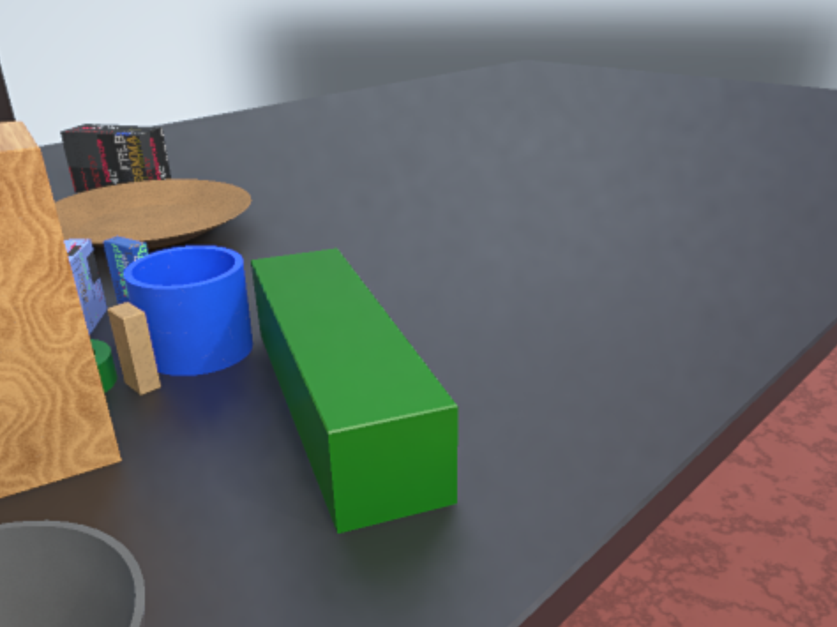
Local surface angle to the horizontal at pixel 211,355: 88°
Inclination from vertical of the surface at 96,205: 64°
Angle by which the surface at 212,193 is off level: 27°
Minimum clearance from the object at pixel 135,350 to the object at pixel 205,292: 0.3 inches
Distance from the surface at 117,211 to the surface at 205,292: 14.7 inches
